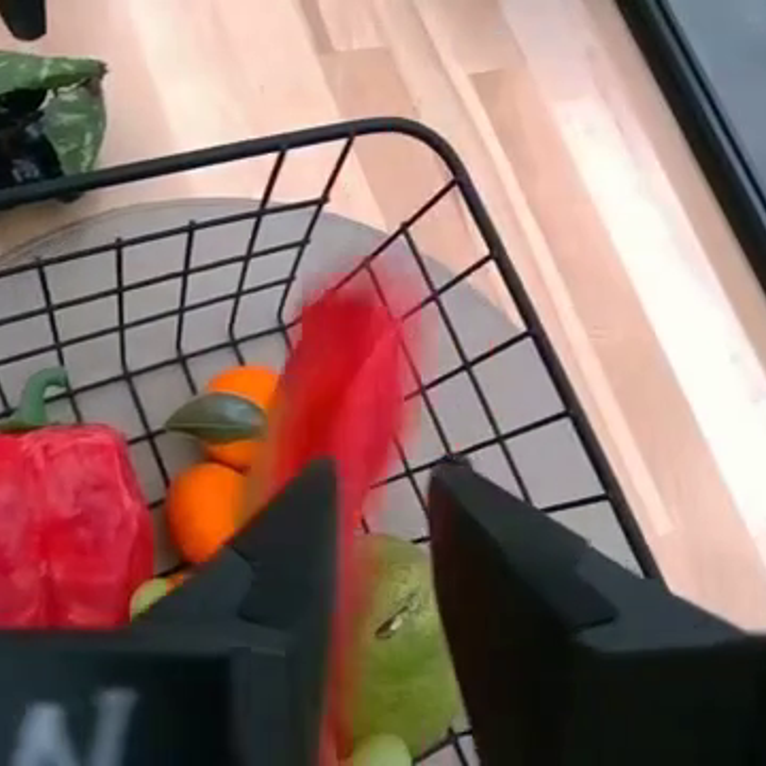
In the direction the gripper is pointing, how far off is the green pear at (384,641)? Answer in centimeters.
7.8 centimetres
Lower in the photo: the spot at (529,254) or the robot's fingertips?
The robot's fingertips
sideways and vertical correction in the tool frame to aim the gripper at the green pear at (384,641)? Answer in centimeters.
Right 1.1 centimetres, down 9.8 centimetres
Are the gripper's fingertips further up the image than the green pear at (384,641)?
Yes
